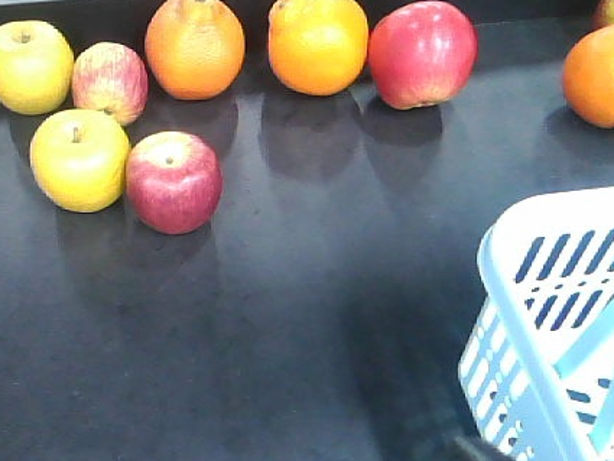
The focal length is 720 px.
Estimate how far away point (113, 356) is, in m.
0.525
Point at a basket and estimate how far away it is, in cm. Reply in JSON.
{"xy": [580, 363], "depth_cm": 33.5}
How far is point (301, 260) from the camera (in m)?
0.578
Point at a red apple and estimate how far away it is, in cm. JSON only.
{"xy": [422, 48], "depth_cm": 61.3}
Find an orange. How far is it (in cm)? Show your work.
Pixel: (195, 36)
Opposite edges: (145, 46), (244, 46)
Apparent span = 244 - 145 = 99 px
Actual span ~ 9.0 cm
Distance from the camera = focal length * actual span / apparent span = 720 * 9.0 / 99 = 65.5 cm
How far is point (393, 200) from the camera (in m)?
0.616
